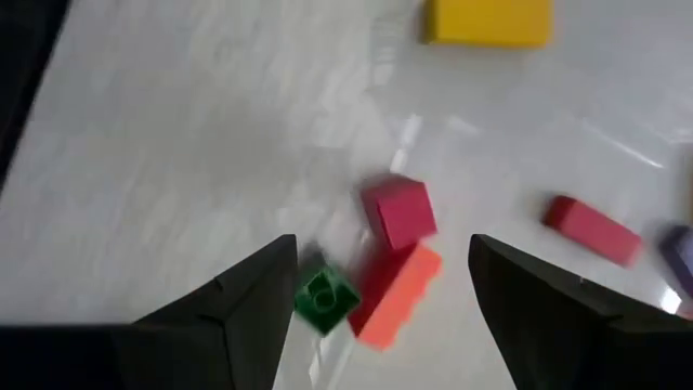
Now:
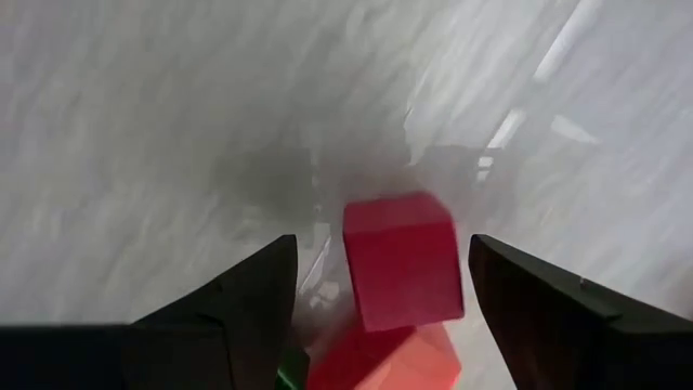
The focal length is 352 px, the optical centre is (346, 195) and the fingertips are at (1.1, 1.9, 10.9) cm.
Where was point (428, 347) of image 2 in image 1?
[424, 251]
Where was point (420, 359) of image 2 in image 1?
[421, 258]
